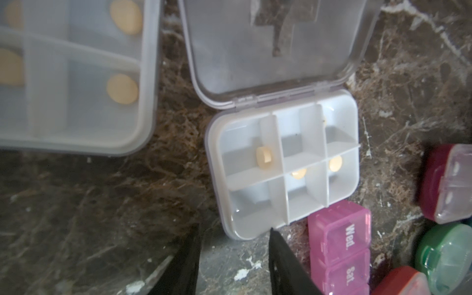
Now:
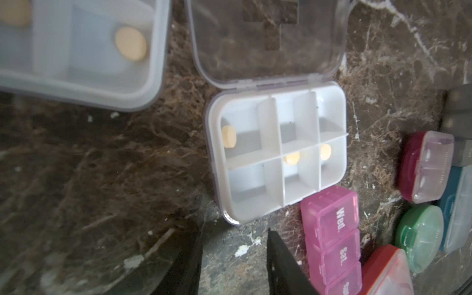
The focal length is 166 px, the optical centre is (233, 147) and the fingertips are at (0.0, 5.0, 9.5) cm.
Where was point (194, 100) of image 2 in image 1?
[188, 133]
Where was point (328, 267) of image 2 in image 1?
[332, 285]
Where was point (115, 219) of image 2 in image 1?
[116, 249]
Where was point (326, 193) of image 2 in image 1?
[336, 207]
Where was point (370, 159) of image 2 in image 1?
[384, 176]
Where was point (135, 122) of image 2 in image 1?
[131, 159]
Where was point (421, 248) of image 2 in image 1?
[446, 271]
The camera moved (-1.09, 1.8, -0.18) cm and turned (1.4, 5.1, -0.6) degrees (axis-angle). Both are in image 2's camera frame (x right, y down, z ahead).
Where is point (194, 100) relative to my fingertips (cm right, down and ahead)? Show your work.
Match in image 1: (188, 133)
Lens distortion: small
Corrected for the turn = (188, 133) rotated by (-1.4, -5.1, 0.6) degrees = (172, 136)
Parallax in y = 136 - 100 = 36 px
Pixels from centre = 136 - 147 = -11 px
Depth = (focal length * move down - pixels from centre * move ahead) / parallax = (166 * 1.8 - (-11) * (-0.18)) / 36 = (298.8 - 1.98) / 36 = 296.82 / 36 = 8.2 cm
Right of the camera = (x - centre x) * depth / focal length = (194 - 233) * 8.2 / 166 = -1.9 cm
Down from the camera = (y - centre y) * depth / focal length = (100 - 147) * 8.2 / 166 = -2.3 cm
From the fingertips = (right, down, depth) - fingertips = (-1.9, -2.3, 8.2) - (0.0, 5.0, 9.5) = (-1.9, -7.3, -1.3) cm
Would closing now pinch that exact spot? no
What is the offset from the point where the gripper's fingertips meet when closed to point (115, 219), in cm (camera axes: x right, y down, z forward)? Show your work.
Match in image 1: (116, 249)
Lens distortion: small
Corrected for the turn = (116, 249) rotated by (-1.4, -5.1, 0.6) degrees = (89, 261)
Parallax in y = 261 - 219 = 42 px
Pixels from centre = 261 - 147 = 114 px
Depth = (focal length * move down - pixels from centre * move ahead) / parallax = (166 * 1.8 - 114 * (-0.18)) / 42 = (298.8 - (-20.52)) / 42 = 319.32 / 42 = 7.6 cm
Right of the camera ~ -5.5 cm
Down from the camera ~ 3.1 cm
From the fingertips = (right, down, depth) - fingertips = (-5.5, 3.1, 7.6) - (0.0, 5.0, 9.5) = (-5.5, -1.9, -1.9) cm
Would closing now pinch that exact spot? no
